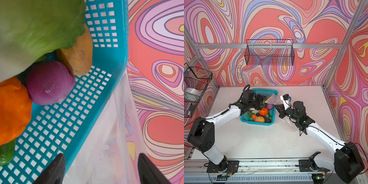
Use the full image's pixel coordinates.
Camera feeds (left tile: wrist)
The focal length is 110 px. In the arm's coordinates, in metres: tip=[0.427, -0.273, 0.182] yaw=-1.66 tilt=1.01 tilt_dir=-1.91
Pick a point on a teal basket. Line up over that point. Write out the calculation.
Teal basket: at (51, 123)
Going straight down, the gripper lands at: (27, 108)
Offset right in the image: about 0.025 m
Offset up in the image: about -0.059 m
Image right, in the arm's axes = (cos(yaw), sin(yaw)) = (cos(-1.66), sin(-1.66)) = (-0.089, -0.996)
Image up, in the arm's axes = (-sin(yaw), cos(yaw)) = (0.996, -0.089)
Move = offset right * image right + offset up * image up = 0.025 * (-0.089, -0.996) + (-0.059) * (0.996, -0.089) = (-0.061, -0.020) m
Target = tip + move = (0.427, -0.273) + (-0.061, -0.020) = (0.366, -0.293) m
Distance to move = sqrt((-0.061)^2 + (-0.020)^2) = 0.064 m
Already lined up (within 0.02 m)? 0.064 >= 0.02, so no
